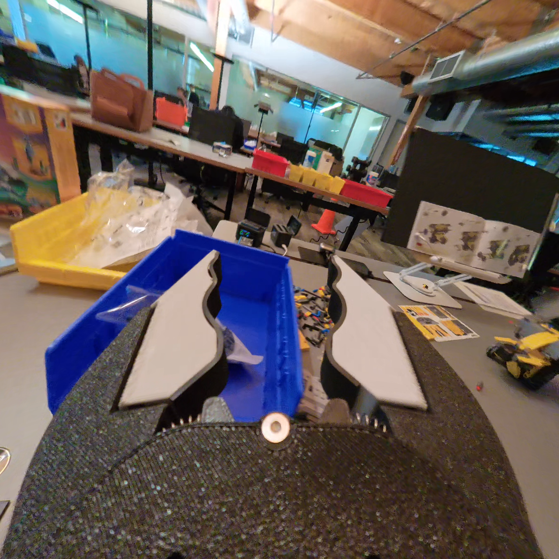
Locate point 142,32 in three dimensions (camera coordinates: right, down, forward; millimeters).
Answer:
(-2775, -5005, 4752)

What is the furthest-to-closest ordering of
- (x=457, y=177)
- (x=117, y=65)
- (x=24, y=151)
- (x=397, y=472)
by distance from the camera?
(x=117, y=65), (x=457, y=177), (x=24, y=151), (x=397, y=472)

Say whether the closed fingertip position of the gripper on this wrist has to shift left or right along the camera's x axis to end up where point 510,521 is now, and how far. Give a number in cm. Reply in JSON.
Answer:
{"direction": "right", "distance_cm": 4.2}

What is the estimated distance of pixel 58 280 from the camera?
406mm

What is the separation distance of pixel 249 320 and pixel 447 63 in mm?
5866

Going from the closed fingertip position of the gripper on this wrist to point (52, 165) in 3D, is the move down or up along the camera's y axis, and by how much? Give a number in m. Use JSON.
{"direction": "up", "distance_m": 0.201}

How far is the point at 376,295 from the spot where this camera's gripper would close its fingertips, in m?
0.07

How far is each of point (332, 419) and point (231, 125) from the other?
294.8cm

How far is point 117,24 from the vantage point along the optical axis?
4667mm

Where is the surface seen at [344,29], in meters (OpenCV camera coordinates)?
(1.358, -5.217, 4.895)

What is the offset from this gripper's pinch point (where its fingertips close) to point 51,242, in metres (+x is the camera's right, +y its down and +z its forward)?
(-0.426, -0.055, 0.285)

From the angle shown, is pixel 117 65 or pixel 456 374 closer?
pixel 456 374

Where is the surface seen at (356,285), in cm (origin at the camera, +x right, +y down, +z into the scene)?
(3.5, 0.3, 10.5)

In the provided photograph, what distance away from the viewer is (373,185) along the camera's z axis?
7.169 ft

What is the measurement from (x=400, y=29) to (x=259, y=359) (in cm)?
625.3

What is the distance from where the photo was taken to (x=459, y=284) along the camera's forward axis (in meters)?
0.94

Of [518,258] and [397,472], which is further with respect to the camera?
[518,258]

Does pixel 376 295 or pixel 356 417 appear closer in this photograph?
pixel 356 417

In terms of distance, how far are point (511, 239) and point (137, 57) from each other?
22.564ft

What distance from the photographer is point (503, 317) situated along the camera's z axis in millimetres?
781

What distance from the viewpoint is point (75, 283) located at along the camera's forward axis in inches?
16.19

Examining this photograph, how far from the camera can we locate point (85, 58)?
453.8cm

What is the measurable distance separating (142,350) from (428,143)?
29.47 inches

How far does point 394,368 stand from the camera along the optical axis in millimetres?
69

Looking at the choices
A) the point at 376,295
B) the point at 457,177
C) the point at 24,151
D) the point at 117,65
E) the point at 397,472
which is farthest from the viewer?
the point at 117,65

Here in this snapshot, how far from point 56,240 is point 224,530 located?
599 mm

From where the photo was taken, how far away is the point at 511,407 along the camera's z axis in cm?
42.8
